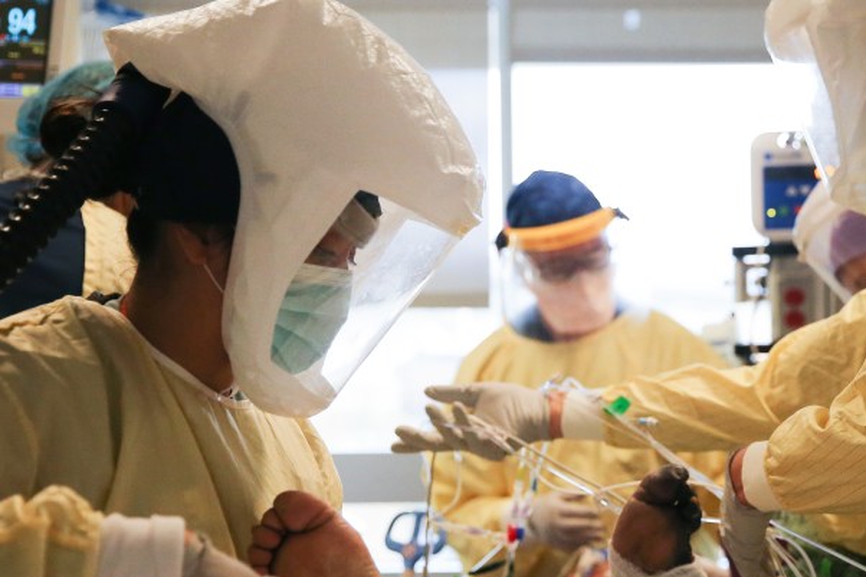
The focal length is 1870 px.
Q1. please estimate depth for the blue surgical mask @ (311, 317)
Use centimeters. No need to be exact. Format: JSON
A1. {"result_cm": 172}

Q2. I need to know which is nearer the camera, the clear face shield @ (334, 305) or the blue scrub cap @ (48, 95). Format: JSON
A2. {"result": "clear face shield"}

